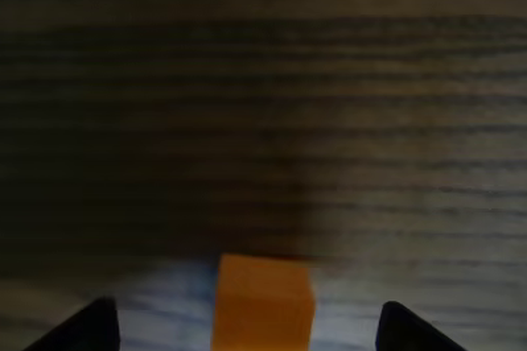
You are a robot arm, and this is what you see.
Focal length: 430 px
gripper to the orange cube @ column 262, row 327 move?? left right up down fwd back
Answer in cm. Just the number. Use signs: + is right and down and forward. (0.4, 0.9, 0.9)
